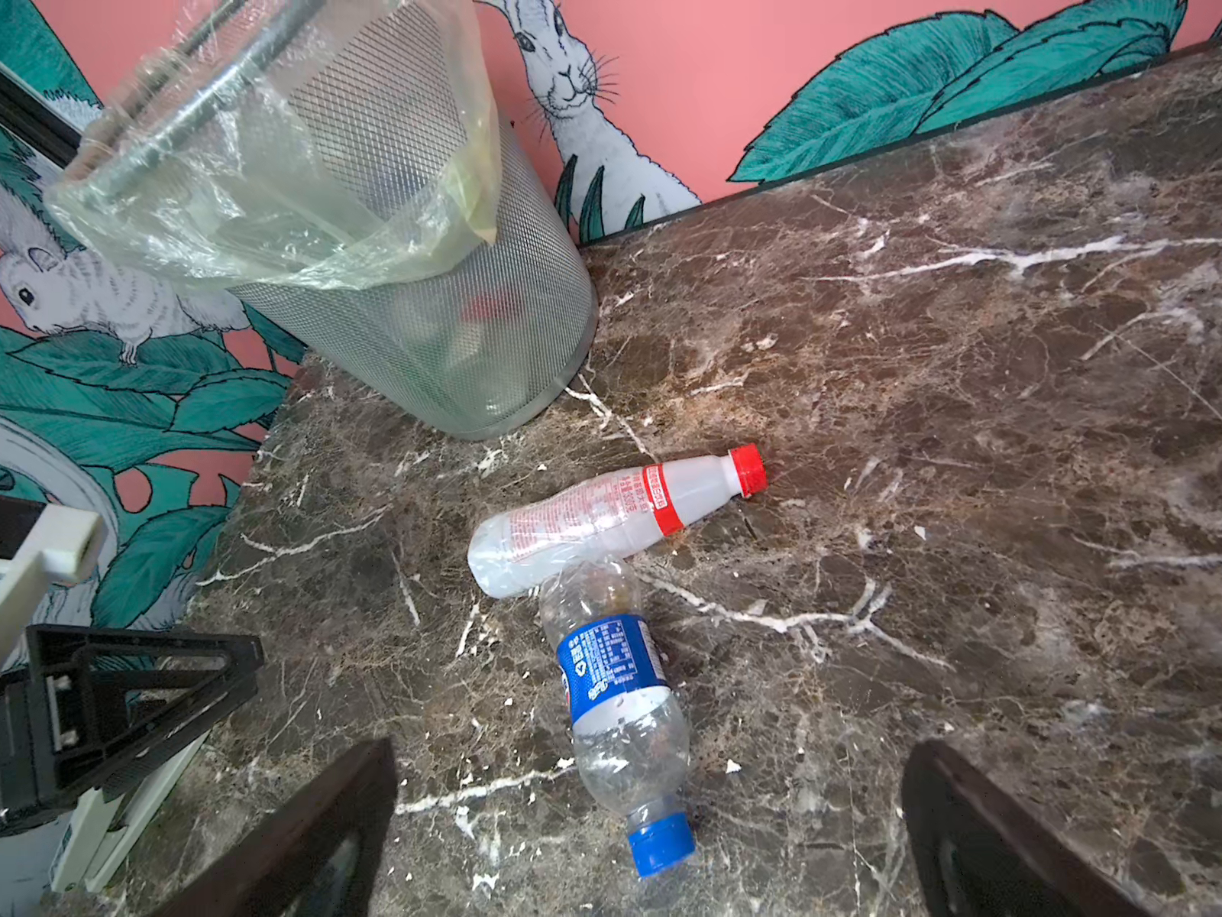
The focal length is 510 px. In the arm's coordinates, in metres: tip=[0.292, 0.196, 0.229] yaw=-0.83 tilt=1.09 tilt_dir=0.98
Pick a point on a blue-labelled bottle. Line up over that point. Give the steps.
Blue-labelled bottle: at (628, 727)
Going straight down, the gripper lands at: (820, 803)
Error right in the picture ≈ -0.079 m
Error up in the picture ≈ 0.031 m
Picture right, in the arm's axes = (cos(yaw), sin(yaw)) = (cos(-0.83), sin(-0.83)) = (0.675, -0.738)
Picture up, in the arm's axes = (-sin(yaw), cos(yaw)) = (0.738, 0.675)
Move = error right · picture right + error up · picture up = -0.079 · (0.675, -0.738) + 0.031 · (0.738, 0.675) = (-0.030, 0.079) m
New position = tip + move = (0.292, 0.196) + (-0.030, 0.079) = (0.262, 0.275) m
Distance to move = √((-0.030)² + 0.079²) = 0.085 m
Already lined up (within 0.02 m)? 0.085 ≥ 0.02, so no
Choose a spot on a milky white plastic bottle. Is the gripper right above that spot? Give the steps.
Milky white plastic bottle: at (618, 510)
Going straight down, the gripper lands at: (820, 803)
Error right in the picture ≈ -0.089 m
Error up in the picture ≈ 0.150 m
Picture right, in the arm's axes = (cos(yaw), sin(yaw)) = (cos(-0.83), sin(-0.83)) = (0.675, -0.738)
Picture up, in the arm's axes = (-sin(yaw), cos(yaw)) = (0.738, 0.675)
Move = error right · picture right + error up · picture up = -0.089 · (0.675, -0.738) + 0.150 · (0.738, 0.675) = (0.051, 0.167) m
New position = tip + move = (0.292, 0.196) + (0.051, 0.167) = (0.343, 0.363) m
Distance to move = √(0.051² + 0.167²) = 0.175 m
Lined up (within 0.02 m)? 0.175 ≥ 0.02, so no
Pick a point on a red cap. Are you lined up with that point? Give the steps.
Red cap: at (745, 456)
Going straight down, the gripper lands at: (820, 803)
Error right in the picture ≈ -0.007 m
Error up in the picture ≈ 0.179 m
Picture right, in the arm's axes = (cos(yaw), sin(yaw)) = (cos(-0.83), sin(-0.83)) = (0.675, -0.738)
Picture up, in the arm's axes = (-sin(yaw), cos(yaw)) = (0.738, 0.675)
Move = error right · picture right + error up · picture up = -0.007 · (0.675, -0.738) + 0.179 · (0.738, 0.675) = (0.127, 0.126) m
New position = tip + move = (0.292, 0.196) + (0.127, 0.126) = (0.419, 0.322) m
Distance to move = √(0.127² + 0.126²) = 0.179 m
Lined up (within 0.02 m)? 0.179 ≥ 0.02, so no
